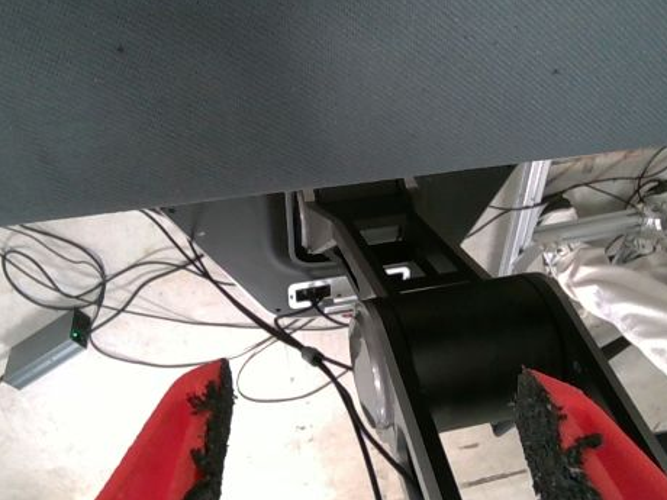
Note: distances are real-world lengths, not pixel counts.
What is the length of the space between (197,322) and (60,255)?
1.210ft

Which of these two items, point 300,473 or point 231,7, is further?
point 300,473

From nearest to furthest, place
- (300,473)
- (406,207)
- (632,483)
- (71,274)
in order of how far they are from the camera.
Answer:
1. (632,483)
2. (406,207)
3. (71,274)
4. (300,473)

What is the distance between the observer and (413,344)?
1.454ft

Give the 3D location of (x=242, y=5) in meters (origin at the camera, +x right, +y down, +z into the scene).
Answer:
(-0.019, -0.051, 0.118)

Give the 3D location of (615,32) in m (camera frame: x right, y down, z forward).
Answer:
(0.072, -0.055, 0.144)

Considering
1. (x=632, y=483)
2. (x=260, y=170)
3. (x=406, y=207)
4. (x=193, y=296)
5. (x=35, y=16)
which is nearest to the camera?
(x=632, y=483)

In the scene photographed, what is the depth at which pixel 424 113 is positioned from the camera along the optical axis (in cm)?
14.4

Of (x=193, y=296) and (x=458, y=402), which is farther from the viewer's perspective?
(x=193, y=296)

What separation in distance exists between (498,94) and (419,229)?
570 millimetres

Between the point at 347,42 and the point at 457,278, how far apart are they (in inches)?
18.75

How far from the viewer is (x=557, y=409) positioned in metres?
0.079

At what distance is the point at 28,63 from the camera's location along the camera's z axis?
0.115m

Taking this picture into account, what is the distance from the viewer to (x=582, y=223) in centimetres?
133.5

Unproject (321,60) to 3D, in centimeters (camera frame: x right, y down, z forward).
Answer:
(-0.3, -4.3, 12.9)

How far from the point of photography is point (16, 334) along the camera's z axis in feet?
4.295

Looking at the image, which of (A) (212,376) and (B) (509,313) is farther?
(B) (509,313)

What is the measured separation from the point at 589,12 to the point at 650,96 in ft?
0.120

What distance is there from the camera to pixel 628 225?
1319 mm

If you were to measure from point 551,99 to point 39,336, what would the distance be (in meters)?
1.417

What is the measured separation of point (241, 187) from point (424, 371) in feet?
1.068

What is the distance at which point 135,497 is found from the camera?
63mm

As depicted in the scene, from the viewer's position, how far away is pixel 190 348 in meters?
1.468
